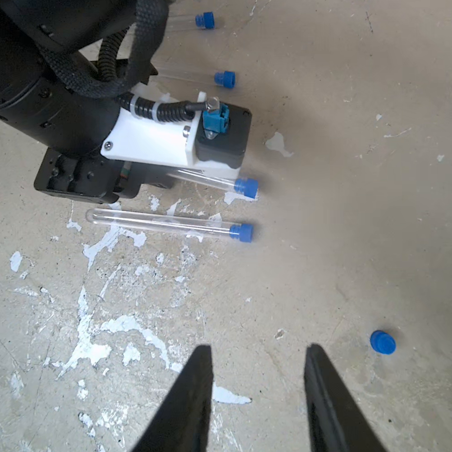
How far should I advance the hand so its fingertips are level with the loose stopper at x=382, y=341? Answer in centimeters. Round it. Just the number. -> 11
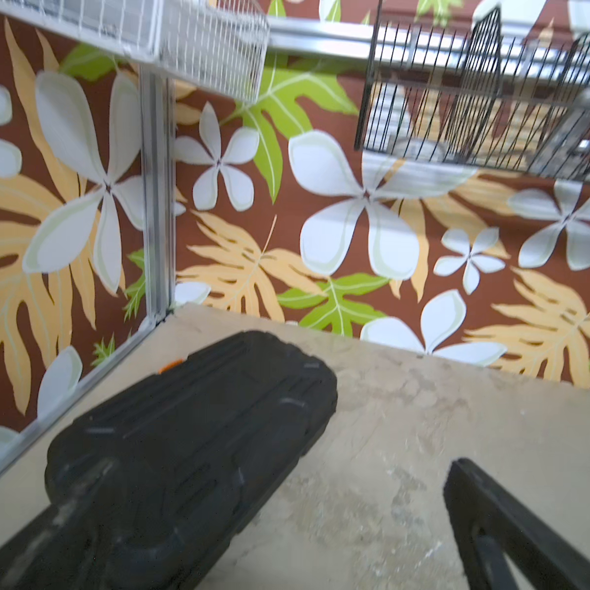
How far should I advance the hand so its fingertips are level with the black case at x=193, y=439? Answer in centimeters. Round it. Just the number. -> 11
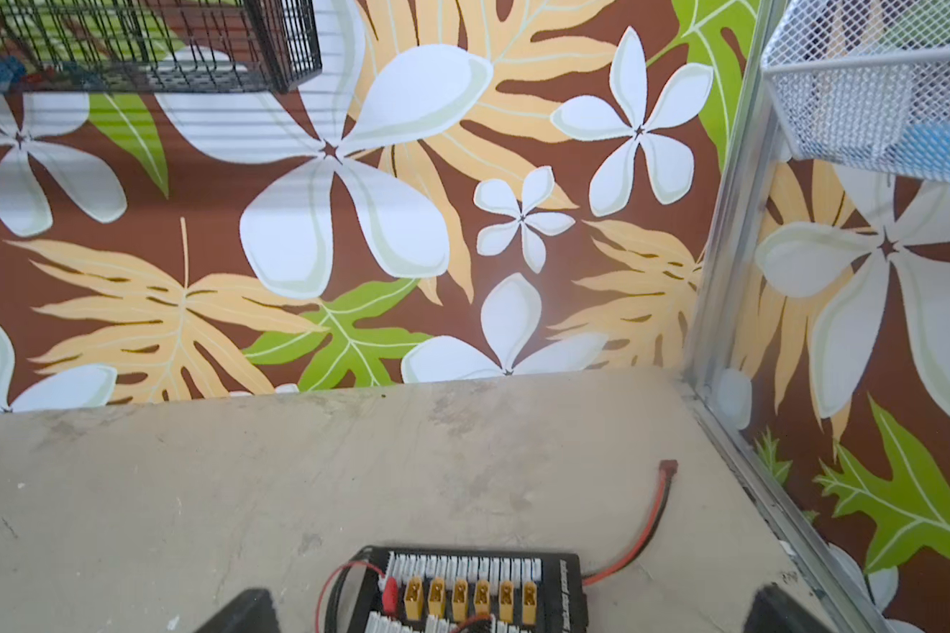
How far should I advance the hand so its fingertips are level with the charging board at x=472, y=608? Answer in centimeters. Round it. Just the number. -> 13
